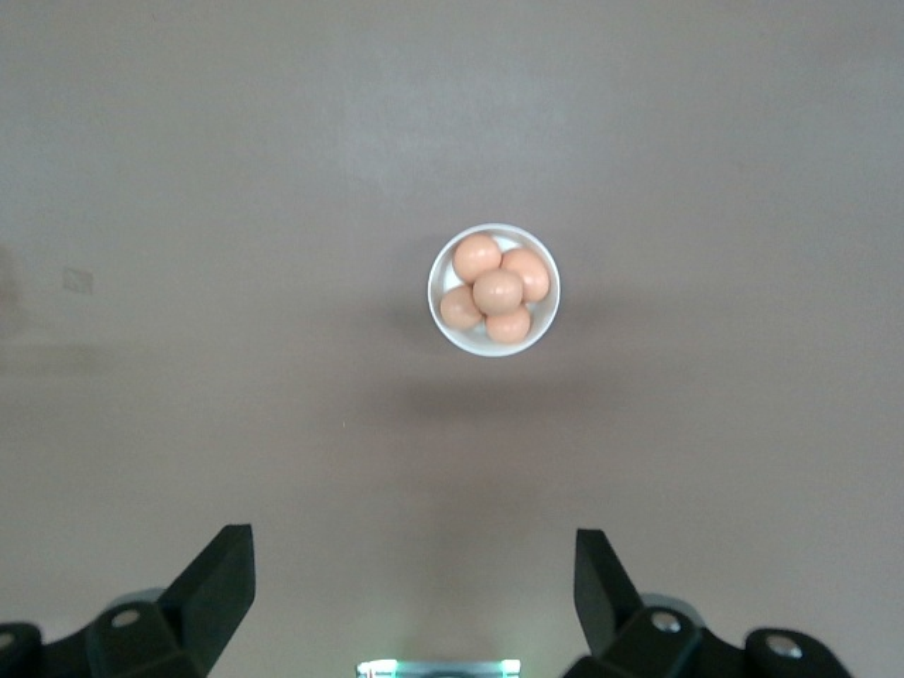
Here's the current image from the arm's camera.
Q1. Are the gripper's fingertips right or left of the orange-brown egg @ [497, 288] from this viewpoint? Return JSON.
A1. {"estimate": "left"}

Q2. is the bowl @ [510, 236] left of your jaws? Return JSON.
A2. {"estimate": false}

